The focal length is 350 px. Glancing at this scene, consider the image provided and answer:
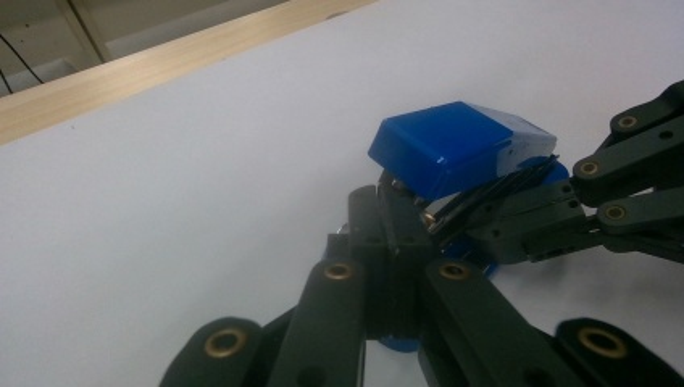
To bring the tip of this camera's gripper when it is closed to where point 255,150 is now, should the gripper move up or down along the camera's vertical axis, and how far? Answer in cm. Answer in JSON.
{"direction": "up", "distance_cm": 3.3}

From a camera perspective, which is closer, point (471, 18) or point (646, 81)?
point (646, 81)

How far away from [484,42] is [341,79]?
0.438 feet

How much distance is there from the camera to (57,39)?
104.1cm

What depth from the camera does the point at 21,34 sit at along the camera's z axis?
0.974 metres

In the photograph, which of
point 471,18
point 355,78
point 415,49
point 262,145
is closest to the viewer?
point 262,145

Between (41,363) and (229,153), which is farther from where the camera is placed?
(229,153)

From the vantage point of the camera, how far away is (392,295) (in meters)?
0.068

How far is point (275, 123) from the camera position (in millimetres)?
220

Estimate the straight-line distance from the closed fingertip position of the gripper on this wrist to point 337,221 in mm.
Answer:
61

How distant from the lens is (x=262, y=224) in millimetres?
171

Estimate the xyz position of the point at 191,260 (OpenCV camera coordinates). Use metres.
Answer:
(-0.068, 0.030, 0.158)

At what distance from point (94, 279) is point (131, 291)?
1.9 centimetres

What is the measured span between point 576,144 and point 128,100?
0.288 meters

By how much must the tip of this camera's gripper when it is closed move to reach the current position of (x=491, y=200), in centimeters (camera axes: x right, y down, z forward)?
(4.9, -0.5, 2.4)

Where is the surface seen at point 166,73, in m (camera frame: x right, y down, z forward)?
(-0.149, -0.102, 0.295)

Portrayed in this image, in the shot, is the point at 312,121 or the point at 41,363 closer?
the point at 41,363

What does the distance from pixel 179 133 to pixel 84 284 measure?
10.0cm

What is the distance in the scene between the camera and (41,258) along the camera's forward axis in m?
0.157

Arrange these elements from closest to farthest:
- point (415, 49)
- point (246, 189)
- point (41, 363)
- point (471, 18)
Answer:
point (41, 363)
point (246, 189)
point (415, 49)
point (471, 18)

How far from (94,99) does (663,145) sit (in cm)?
34.1

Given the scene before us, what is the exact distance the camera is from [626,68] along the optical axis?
268 millimetres

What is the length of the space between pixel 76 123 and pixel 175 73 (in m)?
0.100

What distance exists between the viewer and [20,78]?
3.214ft

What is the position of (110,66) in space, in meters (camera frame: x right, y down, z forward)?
(-0.202, -0.111, 0.302)

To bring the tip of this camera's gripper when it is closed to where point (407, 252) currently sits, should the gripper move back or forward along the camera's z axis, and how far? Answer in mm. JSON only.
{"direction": "back", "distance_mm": 49}

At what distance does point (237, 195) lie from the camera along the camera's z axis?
18.2cm
